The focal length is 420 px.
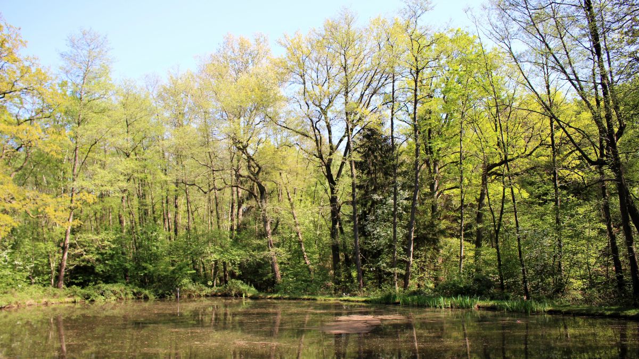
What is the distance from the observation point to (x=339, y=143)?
70.6ft

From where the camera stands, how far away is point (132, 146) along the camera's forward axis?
26891mm

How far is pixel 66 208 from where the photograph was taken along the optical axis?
818 inches

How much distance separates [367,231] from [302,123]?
6.53 meters

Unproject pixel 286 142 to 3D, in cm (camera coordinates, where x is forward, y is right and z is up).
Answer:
(2311, -182, 204)

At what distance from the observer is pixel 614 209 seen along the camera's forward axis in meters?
13.4

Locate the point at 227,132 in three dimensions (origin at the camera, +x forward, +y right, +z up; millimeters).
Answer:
(21438, -4764, 2444)

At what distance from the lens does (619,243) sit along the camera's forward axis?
12.5 m

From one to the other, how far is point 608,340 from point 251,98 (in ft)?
59.8

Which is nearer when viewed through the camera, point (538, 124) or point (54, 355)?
point (54, 355)

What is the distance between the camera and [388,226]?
2044cm

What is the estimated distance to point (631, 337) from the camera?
7660 mm

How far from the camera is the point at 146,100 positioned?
26.5 meters

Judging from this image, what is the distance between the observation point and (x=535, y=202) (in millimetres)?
19891

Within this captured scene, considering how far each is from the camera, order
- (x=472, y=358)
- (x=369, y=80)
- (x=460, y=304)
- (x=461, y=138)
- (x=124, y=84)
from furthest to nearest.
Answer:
1. (x=124, y=84)
2. (x=369, y=80)
3. (x=461, y=138)
4. (x=460, y=304)
5. (x=472, y=358)

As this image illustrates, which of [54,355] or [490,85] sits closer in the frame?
[54,355]

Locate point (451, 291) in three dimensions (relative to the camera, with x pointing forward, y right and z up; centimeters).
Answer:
(1580, 501, -427)

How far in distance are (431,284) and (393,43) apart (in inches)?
438

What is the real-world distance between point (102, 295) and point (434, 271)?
17.0 m

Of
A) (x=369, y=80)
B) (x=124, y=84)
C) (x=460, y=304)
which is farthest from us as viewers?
(x=124, y=84)

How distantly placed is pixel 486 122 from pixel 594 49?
7.88m

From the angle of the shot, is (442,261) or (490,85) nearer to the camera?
(490,85)

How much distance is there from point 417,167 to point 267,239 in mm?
9776
